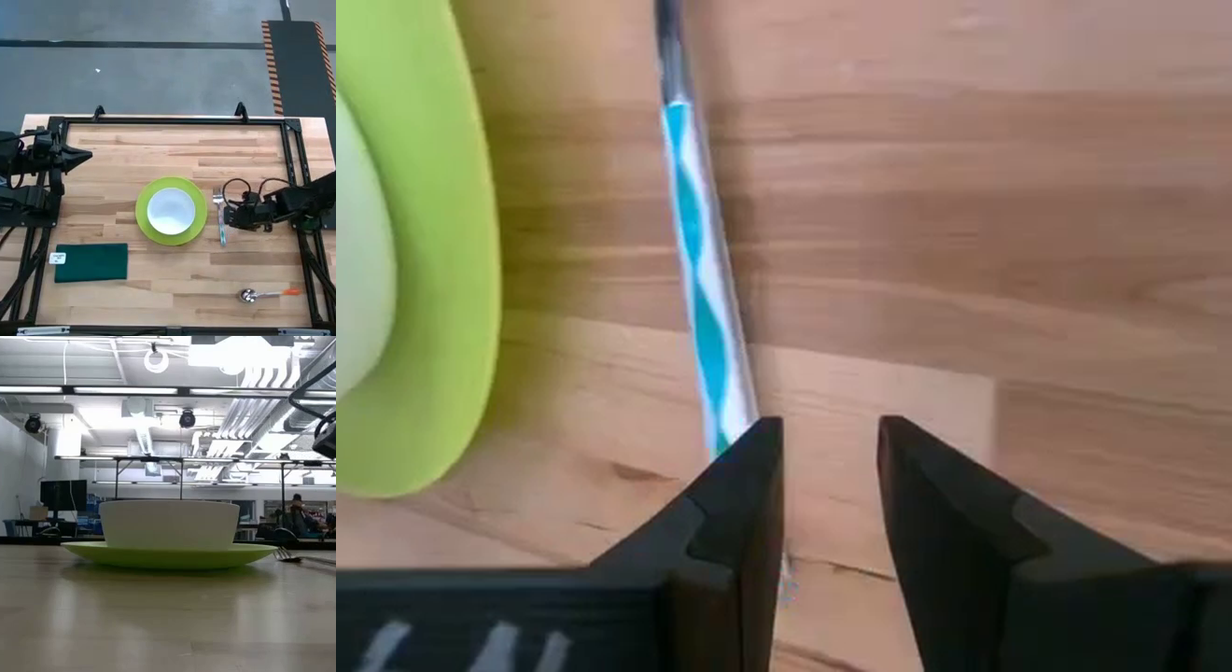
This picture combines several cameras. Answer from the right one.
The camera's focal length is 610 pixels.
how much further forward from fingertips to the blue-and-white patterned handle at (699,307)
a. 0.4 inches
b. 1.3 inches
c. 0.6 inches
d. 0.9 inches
b. 1.3 inches
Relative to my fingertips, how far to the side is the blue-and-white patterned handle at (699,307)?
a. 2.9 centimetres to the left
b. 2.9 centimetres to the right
a. 2.9 centimetres to the left
